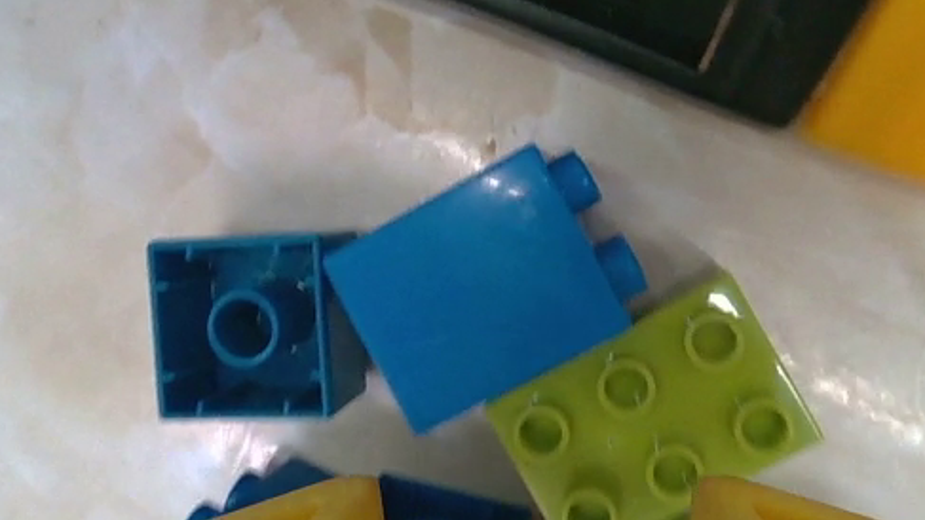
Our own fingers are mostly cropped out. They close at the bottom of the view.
Looking down the gripper's axis, how far ahead of the tips is the blue brick seen at 483,289? (in inches) 1.2 inches
What is the current distance between the fingertips and the lime brick seen at 686,399? (in inches) 1.6 inches
Aligning with the blue brick seen at 483,289. Lateral correction? Vertical correction? (in inches) 0.3 inches to the left, 0.6 inches up
